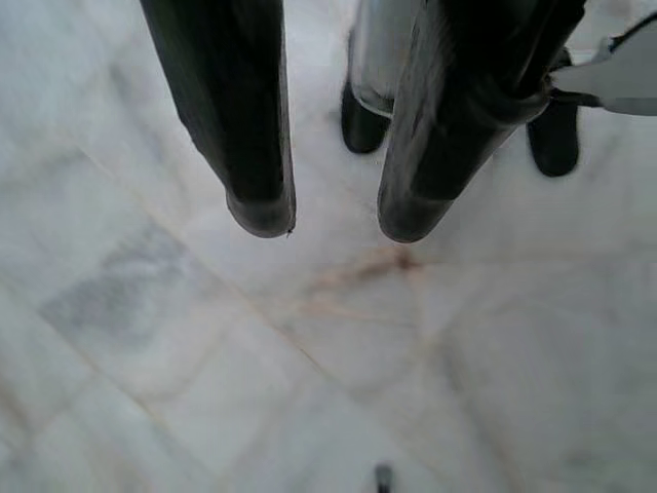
From the camera, how far is the surface at (145, 276) in cm? Just the number.
=> 65
Work out how far the surface at (293, 423) is from the camera's viewpoint. In cm, please. Just the number.
=> 64
Checking: how far is the surface at (114, 378) from my camera right now in cm? Just the number.
=> 65
distance camera the surface at (167, 314)
In cm, please. Just the number.
=> 65
Does the surface at (261, 198) lie farther from the camera than the surface at (418, 319)? Reply YES or NO.
=> NO
